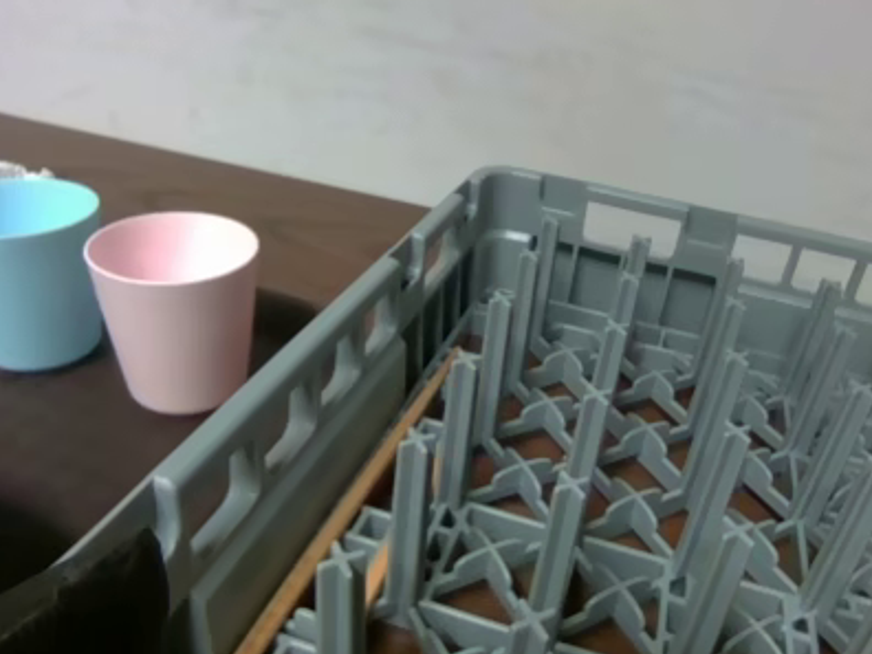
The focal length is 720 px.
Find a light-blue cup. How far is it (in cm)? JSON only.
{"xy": [36, 282], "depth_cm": 34.1}
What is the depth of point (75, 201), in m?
0.37
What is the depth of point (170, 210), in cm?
57.3
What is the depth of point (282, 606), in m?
0.25
